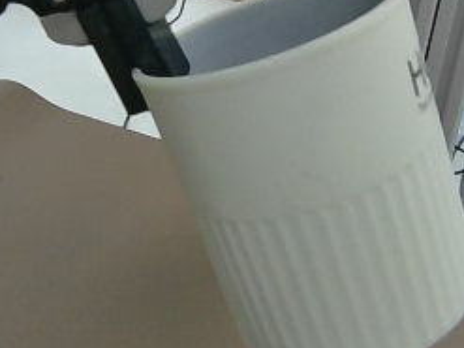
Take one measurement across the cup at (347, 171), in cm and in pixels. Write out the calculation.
Physical size ~ 7.2 cm
Opposite edges: (199, 229), (443, 135)
Apparent size = sqrt((443 - 199)**2 + (229 - 135)**2) = 261 px
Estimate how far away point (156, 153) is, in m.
0.708
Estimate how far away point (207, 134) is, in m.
0.220
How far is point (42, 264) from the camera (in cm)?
56.7
